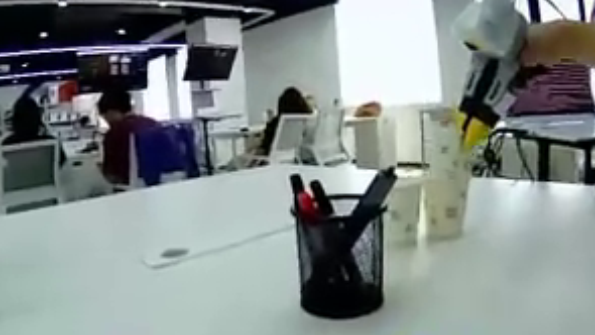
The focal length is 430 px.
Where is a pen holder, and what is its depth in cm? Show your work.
Pixel: (341, 277)
Edge pixels: (299, 257), (382, 257)
Size in pixels = 382 - 299 = 83 px
Real size ~ 7.4 cm
Depth = focal length * real size / size in pixels = 430 * 7.4 / 83 = 38.3 cm
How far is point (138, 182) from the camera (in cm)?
246.1
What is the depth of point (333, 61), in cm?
537.3
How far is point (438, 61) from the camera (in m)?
4.671
